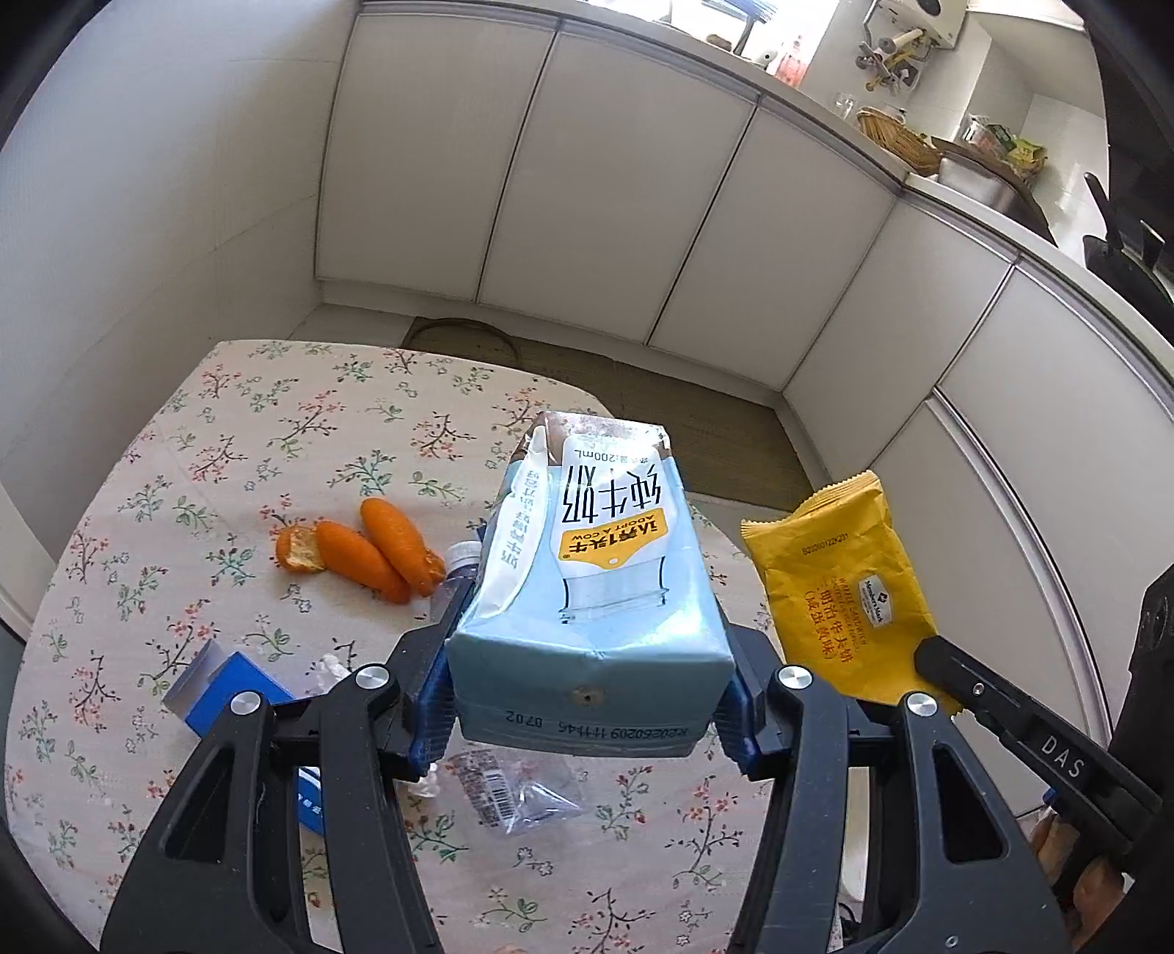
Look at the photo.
Q: How far should the jaws open to grab the light blue milk carton in cm? Reply in plain English.
A: The light blue milk carton: about 4.7 centimeters.
Q: If I drew a straight line from the yellow wrapper at (850, 610) to the light blue milk carton at (588, 641), how long would it be in cm? Reply in plain English.
A: That's roughly 15.7 centimeters.
Q: distance camera the yellow wrapper
Use cm. Reply in plain English.
A: I'd say 17.2 centimeters.
